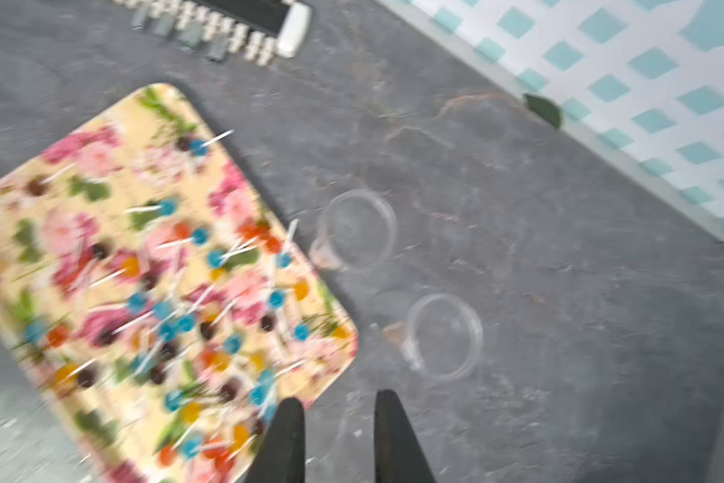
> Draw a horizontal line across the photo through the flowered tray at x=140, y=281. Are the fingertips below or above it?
below
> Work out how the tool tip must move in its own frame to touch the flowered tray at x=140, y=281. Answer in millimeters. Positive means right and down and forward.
(-167, 124, 214)
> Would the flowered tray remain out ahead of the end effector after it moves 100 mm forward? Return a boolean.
true
